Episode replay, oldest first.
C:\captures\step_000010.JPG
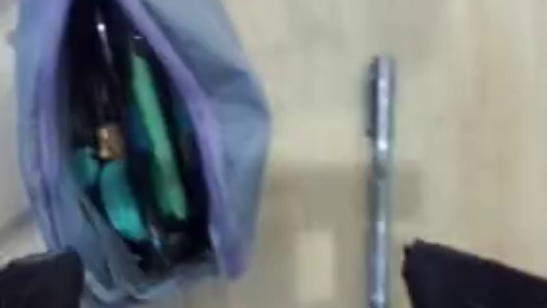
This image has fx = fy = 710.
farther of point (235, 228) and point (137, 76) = Point (137, 76)
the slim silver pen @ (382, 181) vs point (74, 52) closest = Point (74, 52)
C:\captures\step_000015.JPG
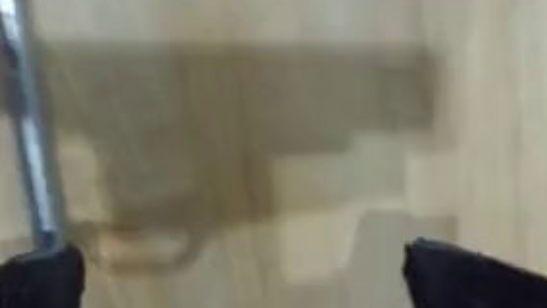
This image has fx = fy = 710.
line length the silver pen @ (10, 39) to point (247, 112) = 8 cm
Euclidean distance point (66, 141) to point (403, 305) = 14 cm
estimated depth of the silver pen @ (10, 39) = 22 cm
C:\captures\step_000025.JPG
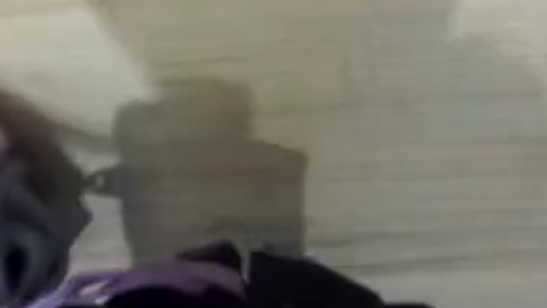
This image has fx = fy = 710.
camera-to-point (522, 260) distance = 22 cm
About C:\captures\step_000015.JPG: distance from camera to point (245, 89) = 25 cm
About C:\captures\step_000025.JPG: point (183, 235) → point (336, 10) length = 8 cm
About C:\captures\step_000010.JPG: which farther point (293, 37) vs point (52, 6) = Point (293, 37)
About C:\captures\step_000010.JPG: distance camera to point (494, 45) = 40 cm
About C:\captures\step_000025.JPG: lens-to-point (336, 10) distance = 18 cm
